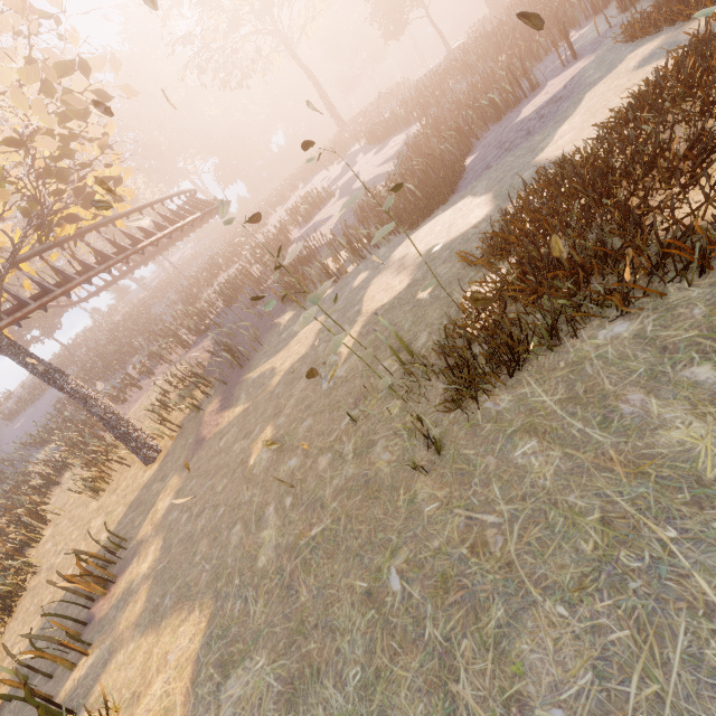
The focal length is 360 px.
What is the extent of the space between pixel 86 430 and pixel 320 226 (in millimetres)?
18388

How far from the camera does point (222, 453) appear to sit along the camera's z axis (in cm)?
952

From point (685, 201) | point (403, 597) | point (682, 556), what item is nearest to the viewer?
point (682, 556)

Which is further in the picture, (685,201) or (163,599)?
(163,599)

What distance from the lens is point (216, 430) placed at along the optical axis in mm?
11484

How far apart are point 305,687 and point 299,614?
0.66 m

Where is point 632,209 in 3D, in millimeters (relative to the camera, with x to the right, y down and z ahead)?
(3049, -1646, 3975)

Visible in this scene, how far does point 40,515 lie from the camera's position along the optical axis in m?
16.7

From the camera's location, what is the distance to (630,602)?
7.02 feet

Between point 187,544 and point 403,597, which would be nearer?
point 403,597

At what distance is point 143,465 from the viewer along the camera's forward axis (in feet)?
44.9

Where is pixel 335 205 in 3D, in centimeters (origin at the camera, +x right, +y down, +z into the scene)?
(-140, -935, 2192)

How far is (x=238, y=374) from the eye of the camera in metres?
13.9

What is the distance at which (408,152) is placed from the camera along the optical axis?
1859cm

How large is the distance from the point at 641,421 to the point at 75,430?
91.8ft

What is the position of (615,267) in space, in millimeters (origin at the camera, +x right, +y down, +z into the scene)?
(2808, -981, 3898)

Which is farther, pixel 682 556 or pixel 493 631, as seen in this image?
pixel 493 631

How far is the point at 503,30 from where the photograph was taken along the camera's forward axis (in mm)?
22672

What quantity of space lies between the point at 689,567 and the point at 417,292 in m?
6.00

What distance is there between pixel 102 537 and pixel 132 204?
133ft

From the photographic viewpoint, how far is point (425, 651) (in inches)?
109

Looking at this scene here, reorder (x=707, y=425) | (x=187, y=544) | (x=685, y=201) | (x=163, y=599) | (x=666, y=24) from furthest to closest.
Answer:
1. (x=666, y=24)
2. (x=187, y=544)
3. (x=163, y=599)
4. (x=685, y=201)
5. (x=707, y=425)

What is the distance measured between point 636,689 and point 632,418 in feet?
5.49
